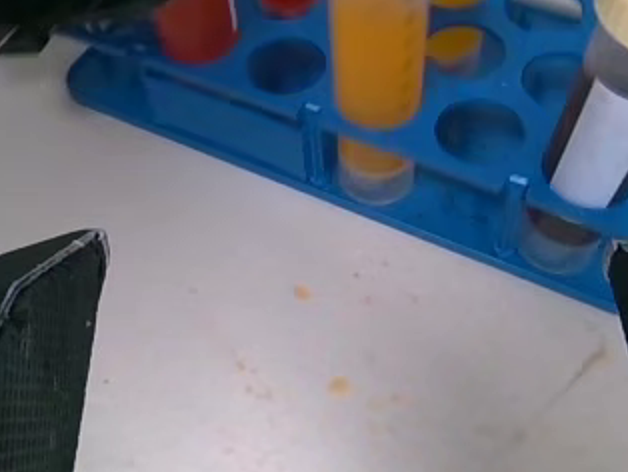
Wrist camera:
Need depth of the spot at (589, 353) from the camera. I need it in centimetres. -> 26.0 cm.
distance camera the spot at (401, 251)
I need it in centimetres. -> 28.5 cm.
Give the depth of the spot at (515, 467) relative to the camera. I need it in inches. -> 9.5 in.
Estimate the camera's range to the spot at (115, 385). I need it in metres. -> 0.260 m.
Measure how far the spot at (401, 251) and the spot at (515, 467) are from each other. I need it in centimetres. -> 8.3 cm.
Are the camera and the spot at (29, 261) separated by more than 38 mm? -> Yes.
